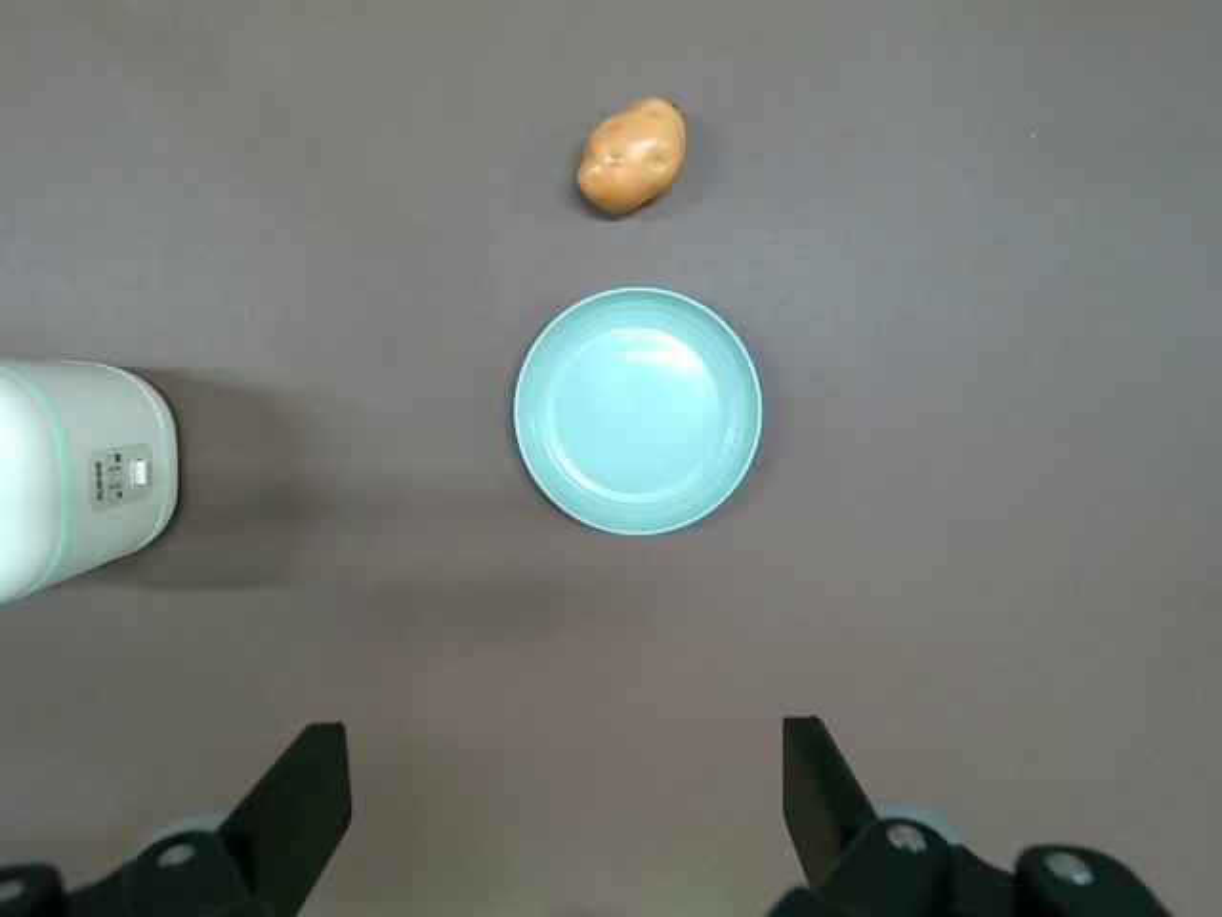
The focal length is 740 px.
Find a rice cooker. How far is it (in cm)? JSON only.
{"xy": [77, 480], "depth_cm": 48.5}
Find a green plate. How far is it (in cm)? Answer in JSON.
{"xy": [640, 409], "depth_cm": 60.6}
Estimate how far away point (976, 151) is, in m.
0.587
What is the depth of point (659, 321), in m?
0.595
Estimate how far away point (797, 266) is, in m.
0.599
